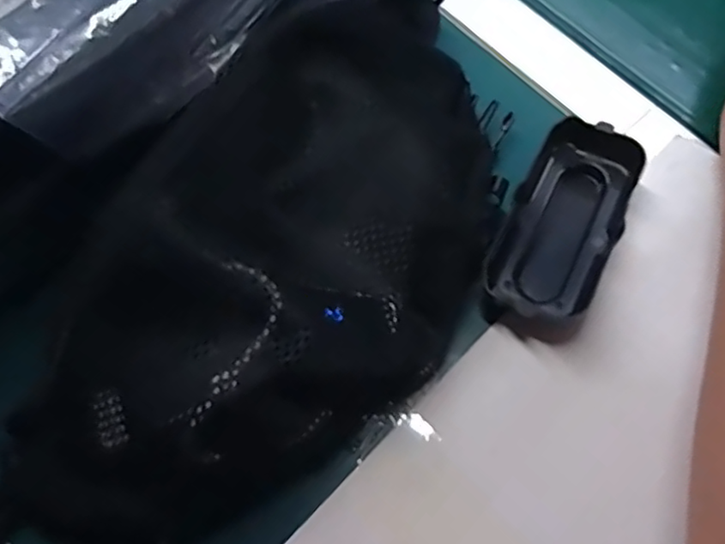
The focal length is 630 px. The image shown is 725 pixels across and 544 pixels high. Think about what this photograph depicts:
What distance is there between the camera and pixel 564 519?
269mm

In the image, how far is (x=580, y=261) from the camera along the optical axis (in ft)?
1.005

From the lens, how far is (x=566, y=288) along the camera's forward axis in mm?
302

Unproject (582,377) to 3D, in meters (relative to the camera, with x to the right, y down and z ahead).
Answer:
(0.104, 0.050, 0.289)

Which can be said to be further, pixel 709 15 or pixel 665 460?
pixel 709 15

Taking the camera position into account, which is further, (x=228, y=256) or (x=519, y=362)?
(x=519, y=362)

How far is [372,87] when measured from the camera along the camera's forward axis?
293 mm

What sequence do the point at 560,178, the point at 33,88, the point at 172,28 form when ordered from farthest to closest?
the point at 560,178 → the point at 172,28 → the point at 33,88

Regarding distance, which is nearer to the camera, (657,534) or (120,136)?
(657,534)

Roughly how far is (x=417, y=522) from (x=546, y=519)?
0.058m

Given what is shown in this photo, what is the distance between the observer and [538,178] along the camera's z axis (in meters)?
0.324

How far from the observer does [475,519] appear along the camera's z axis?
0.910 ft

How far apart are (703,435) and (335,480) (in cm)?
15.7

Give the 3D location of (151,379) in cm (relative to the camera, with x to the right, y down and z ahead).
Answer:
(-8.4, 4.3, 26.1)

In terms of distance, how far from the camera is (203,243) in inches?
10.27

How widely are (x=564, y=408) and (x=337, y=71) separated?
18.6 centimetres

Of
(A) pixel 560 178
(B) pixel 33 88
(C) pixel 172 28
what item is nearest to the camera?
(B) pixel 33 88

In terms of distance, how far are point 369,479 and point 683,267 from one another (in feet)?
0.612

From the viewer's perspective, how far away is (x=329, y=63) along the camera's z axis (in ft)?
0.936

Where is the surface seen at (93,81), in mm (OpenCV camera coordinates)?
(-108, -77, 267)

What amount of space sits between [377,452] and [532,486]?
0.235ft

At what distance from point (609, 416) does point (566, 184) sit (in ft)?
0.410

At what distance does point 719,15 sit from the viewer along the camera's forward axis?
0.380 metres
